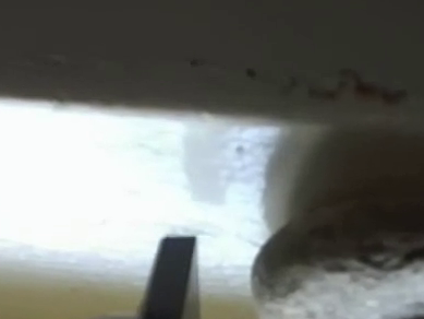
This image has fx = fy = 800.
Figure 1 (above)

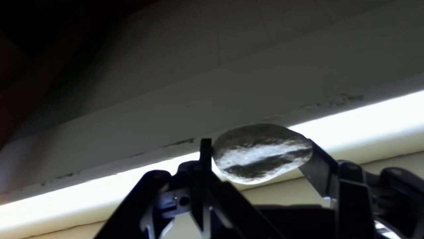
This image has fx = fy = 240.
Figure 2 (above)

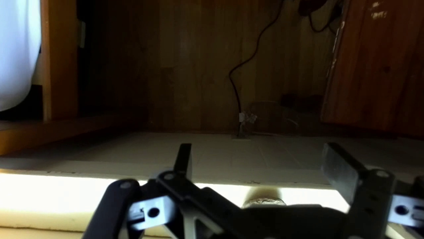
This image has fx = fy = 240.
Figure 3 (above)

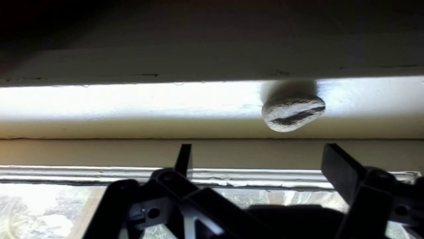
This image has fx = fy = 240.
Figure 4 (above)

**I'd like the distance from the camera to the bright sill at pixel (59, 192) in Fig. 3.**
approximately 363 mm

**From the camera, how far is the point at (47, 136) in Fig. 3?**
approximately 494 mm

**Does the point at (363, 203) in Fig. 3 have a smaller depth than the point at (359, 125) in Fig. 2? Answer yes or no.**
yes

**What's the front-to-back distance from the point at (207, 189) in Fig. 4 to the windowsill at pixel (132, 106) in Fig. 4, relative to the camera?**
approximately 184 mm

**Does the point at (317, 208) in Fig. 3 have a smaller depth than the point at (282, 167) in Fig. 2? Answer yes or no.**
yes

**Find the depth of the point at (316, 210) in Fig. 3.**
approximately 94 mm

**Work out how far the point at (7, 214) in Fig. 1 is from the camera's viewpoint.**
approximately 176 mm

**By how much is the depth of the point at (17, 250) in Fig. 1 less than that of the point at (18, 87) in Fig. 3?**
315 mm

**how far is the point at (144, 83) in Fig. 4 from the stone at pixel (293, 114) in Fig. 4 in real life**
approximately 157 mm

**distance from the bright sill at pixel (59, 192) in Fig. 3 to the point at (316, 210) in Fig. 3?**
approximately 388 mm

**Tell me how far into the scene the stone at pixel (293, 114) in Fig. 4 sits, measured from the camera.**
approximately 240 mm

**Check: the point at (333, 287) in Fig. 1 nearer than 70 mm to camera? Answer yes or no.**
no

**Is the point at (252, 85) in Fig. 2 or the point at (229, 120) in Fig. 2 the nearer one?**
the point at (229, 120) in Fig. 2

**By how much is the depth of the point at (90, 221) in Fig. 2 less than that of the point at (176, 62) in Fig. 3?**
789 mm

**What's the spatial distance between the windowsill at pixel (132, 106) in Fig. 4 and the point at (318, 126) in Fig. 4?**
approximately 216 mm

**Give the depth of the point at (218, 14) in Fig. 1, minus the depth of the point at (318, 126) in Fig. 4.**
-86 mm

